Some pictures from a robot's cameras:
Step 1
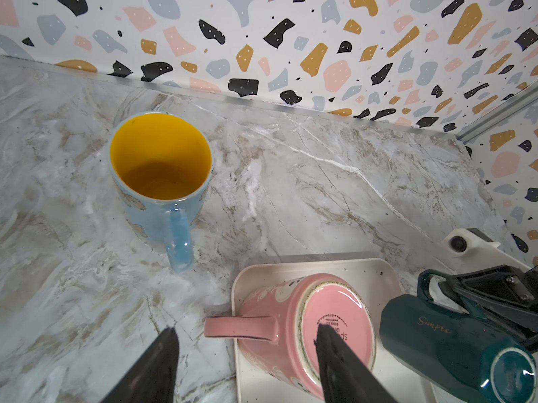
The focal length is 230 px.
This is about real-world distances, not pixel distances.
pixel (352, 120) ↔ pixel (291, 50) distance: 8.4 inches
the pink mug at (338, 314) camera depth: 7.4 inches
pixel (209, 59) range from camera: 14.4 inches
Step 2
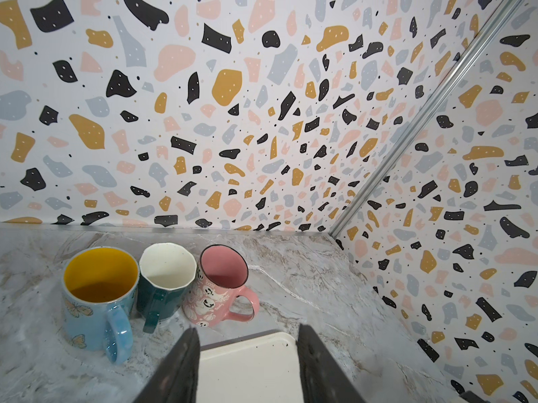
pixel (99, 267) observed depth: 11.9 inches
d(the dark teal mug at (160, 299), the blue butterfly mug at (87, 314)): 3.3 inches
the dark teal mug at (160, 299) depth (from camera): 11.9 inches
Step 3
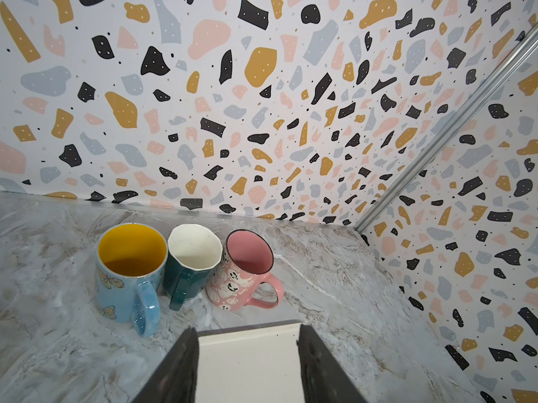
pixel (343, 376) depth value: 2.6 inches
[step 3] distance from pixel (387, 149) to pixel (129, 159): 27.4 inches
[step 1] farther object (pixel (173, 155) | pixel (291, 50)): Pixel (291, 50)
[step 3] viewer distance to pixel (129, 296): 10.5 inches
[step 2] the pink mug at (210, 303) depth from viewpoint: 14.0 inches
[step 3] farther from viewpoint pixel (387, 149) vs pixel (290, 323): Pixel (387, 149)
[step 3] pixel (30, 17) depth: 10.7 inches
